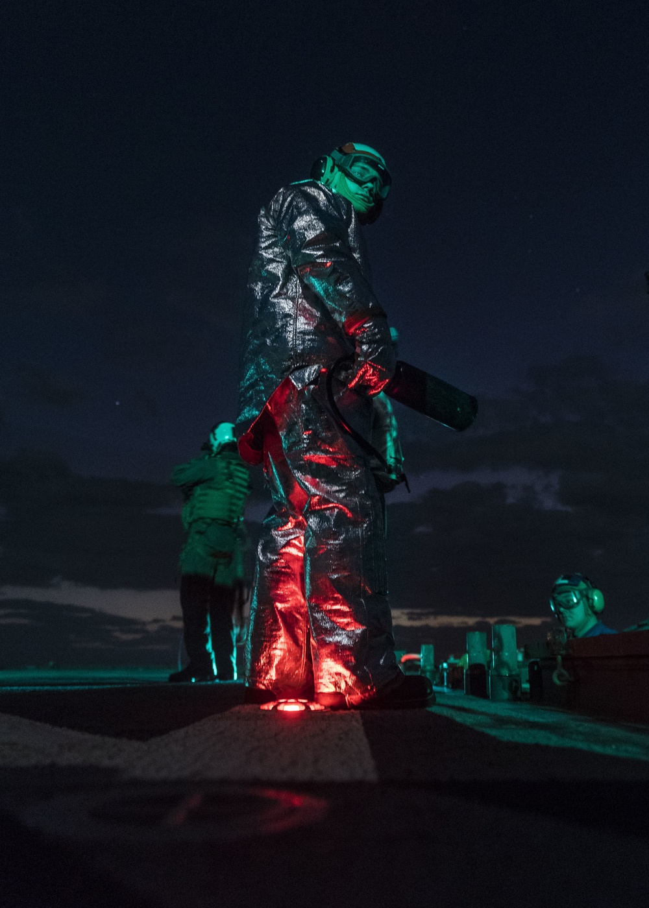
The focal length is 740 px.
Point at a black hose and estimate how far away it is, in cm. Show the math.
Location: (346, 425)
Edge pixels: (327, 370), (408, 490)
Size in the image = √((408 − 327)² + (490 − 370)²) = 145 px
Real size ≈ 43.2 cm
Distance from the camera = focal length × real size ÷ size in the image = 740 × 43.2 ÷ 145 = 220.5 cm
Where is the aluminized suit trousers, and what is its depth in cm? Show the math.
Location: (319, 556)
Edge pixels: (322, 376), (324, 692)
Size in the image = √((324 − 322)² + (692 − 376)²) = 316 px
Real size ≈ 92.1 cm
Distance from the camera = focal length × real size ÷ size in the image = 740 × 92.1 ÷ 316 = 215.7 cm
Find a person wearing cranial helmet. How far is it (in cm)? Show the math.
Location: (313, 446)
Edge pixels: (318, 160), (327, 705)
Size in the image = √((327 − 318)² + (705 − 160)²) = 545 px
Real size ≈ 165.2 cm
Distance from the camera = focal length × real size ÷ size in the image = 740 × 165.2 ÷ 545 = 224.3 cm
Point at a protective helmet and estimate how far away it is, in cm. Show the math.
Location: (356, 174)
Edge pixels: (329, 154), (383, 200)
Size in the image = √((383 − 329)² + (200 − 154)²) = 71 px
Real size ≈ 25.9 cm
Distance from the camera = focal length × real size ÷ size in the image = 740 × 25.9 ÷ 71 = 269.9 cm
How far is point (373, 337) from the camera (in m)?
2.202
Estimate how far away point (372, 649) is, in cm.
199.9
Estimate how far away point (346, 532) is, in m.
2.083
